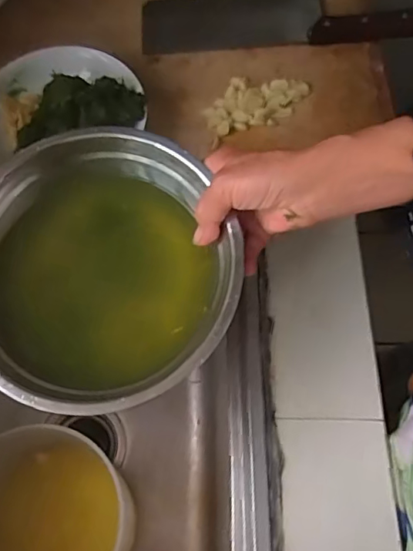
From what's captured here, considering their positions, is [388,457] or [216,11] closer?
[388,457]

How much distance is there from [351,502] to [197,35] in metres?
0.534

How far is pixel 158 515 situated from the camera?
63.8 cm

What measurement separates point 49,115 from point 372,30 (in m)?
0.380

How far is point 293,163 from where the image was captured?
37.8 centimetres

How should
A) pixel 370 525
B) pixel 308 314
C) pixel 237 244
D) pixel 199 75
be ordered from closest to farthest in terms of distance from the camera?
pixel 237 244 → pixel 370 525 → pixel 308 314 → pixel 199 75

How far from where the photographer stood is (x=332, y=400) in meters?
0.513

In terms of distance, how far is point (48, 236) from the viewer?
1.492 ft

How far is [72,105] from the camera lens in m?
0.533

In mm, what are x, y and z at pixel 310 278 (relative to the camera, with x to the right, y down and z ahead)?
(104, 3, 556)

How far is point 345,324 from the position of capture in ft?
1.801

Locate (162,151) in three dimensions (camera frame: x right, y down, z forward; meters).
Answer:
(-0.038, -0.104, 0.445)

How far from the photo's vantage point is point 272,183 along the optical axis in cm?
38.0

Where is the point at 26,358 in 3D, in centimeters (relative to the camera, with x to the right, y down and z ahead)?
(-14.3, 6.6, 41.8)

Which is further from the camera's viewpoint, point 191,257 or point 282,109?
point 282,109

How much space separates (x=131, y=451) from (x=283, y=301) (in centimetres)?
27.9

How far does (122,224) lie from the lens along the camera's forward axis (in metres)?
0.464

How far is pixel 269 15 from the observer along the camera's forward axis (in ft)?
2.139

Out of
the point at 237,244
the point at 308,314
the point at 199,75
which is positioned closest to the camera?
the point at 237,244

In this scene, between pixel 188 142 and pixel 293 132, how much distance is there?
11.7 cm

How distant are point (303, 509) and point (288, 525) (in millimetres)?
19

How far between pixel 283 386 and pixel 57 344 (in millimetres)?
217
